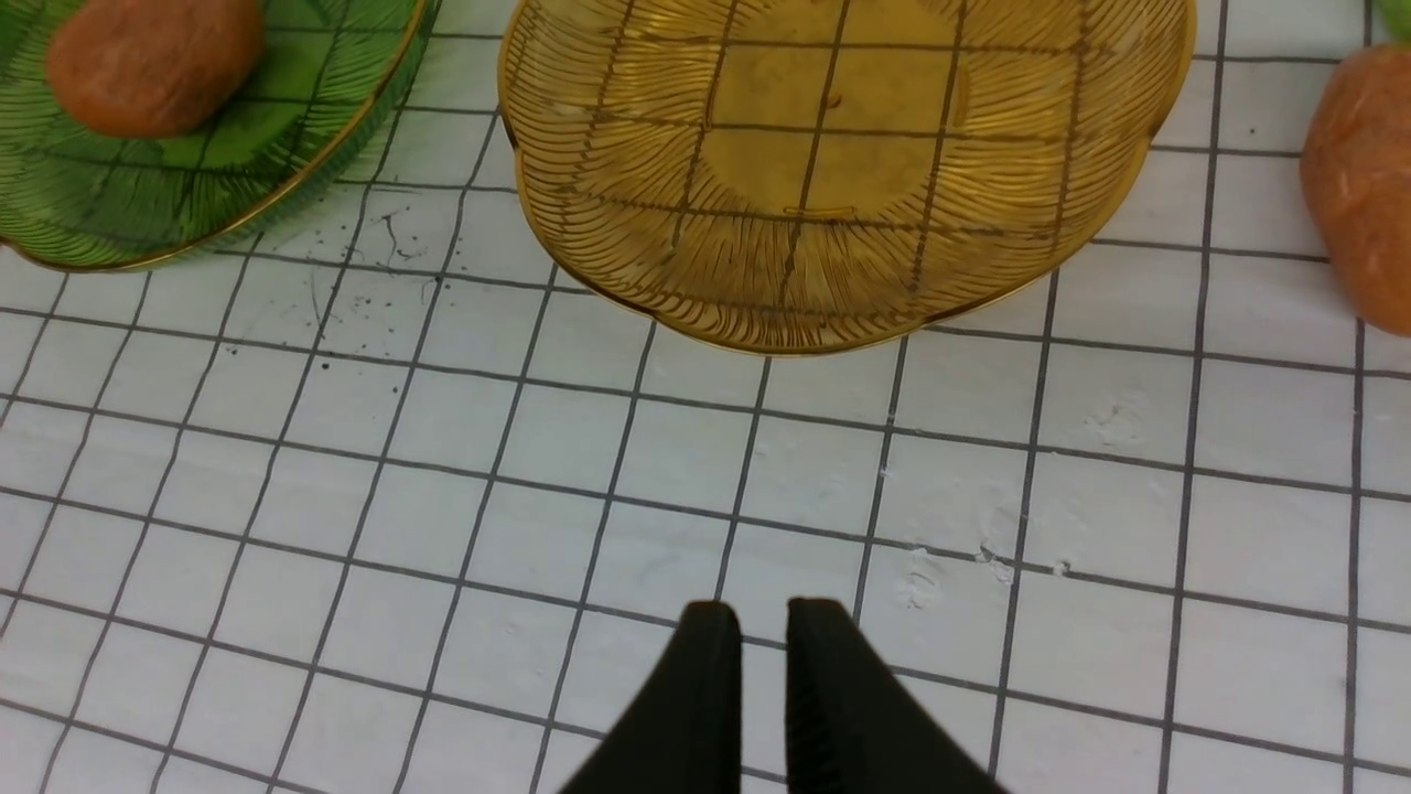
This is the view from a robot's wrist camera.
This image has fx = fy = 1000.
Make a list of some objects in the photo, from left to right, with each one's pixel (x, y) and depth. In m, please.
green glass bowl: [73, 197], 0.470 m
brown potato: [120, 68], 0.425 m
yellow glass bowl: [771, 176], 0.397 m
brown potato: [1356, 160], 0.297 m

